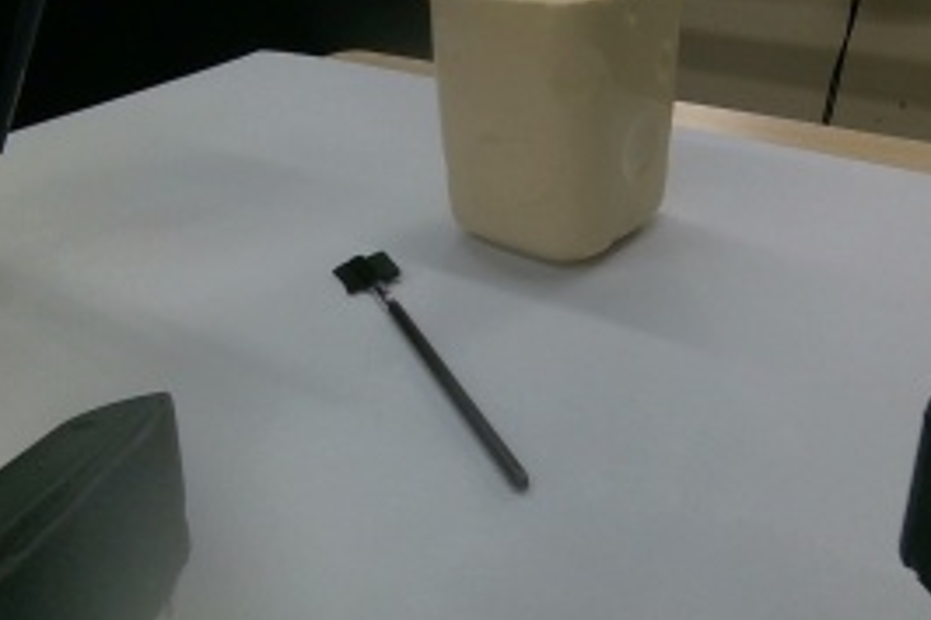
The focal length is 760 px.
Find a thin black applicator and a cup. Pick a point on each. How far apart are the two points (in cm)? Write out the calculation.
Thin black applicator: pixel (435, 366), depth: about 27.8 cm
Cup: pixel (551, 99), depth: about 28.6 cm
Offset in the image plane: about 10.9 cm
Depth offset = 28.6 - 27.8 = 0.8 cm
Straight-line distance = sqrt(offset in the image plane^2 + depth offset^2) = sqrt(10.9^2 + 0.8^2) = 10.9 cm
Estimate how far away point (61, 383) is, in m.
0.29
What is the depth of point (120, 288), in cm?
34.9
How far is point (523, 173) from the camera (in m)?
0.31
